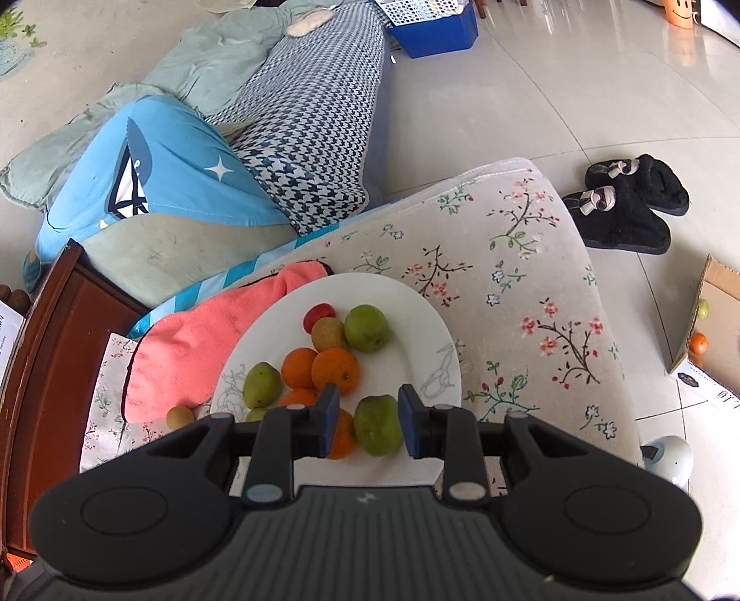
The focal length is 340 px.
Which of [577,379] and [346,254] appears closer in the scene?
[577,379]

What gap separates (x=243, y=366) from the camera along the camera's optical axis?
27.8 cm

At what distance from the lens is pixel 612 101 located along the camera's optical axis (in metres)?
0.653

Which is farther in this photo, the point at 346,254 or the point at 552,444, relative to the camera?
the point at 346,254

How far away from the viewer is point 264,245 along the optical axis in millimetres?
388

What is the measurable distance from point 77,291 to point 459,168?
832mm

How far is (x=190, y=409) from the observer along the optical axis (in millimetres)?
303

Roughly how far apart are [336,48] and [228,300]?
0.832 meters

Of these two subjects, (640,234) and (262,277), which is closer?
(262,277)

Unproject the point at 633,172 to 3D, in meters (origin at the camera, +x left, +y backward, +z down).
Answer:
(-0.487, -0.447, -0.253)

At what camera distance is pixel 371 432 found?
0.591 feet

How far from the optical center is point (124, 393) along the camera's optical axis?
0.322m

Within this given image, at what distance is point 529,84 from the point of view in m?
0.834

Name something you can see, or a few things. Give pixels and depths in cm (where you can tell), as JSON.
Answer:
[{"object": "pink towel", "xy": [199, 352], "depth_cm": 30.7}, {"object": "yellowish fruit", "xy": [181, 416]}, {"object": "cardboard box", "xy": [712, 324]}, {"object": "green fruit", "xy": [377, 432], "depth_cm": 17.9}, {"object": "white plate", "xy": [416, 319], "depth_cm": 22.2}, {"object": "orange", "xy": [345, 439], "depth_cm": 18.8}]

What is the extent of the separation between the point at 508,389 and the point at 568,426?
43 millimetres

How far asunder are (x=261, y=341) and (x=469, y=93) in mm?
1090

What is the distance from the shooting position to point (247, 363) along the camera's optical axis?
279 mm

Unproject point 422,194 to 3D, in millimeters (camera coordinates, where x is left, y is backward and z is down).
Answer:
(-53, -301, -108)
